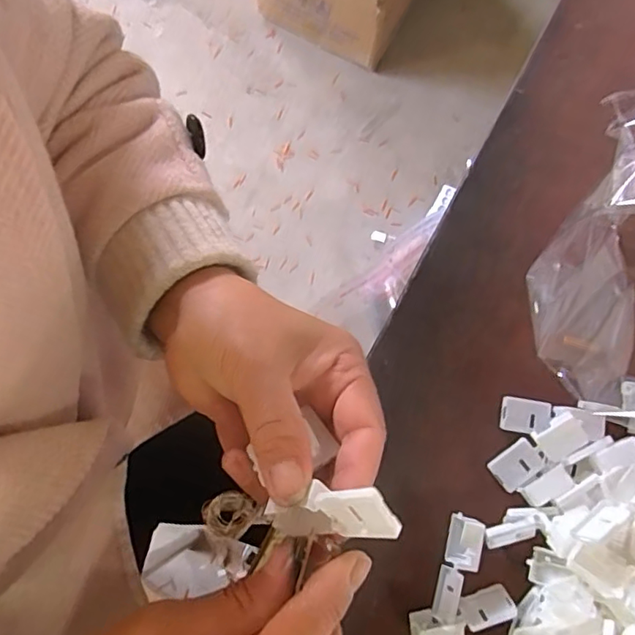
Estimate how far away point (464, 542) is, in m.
0.30
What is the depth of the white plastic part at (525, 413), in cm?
32.2
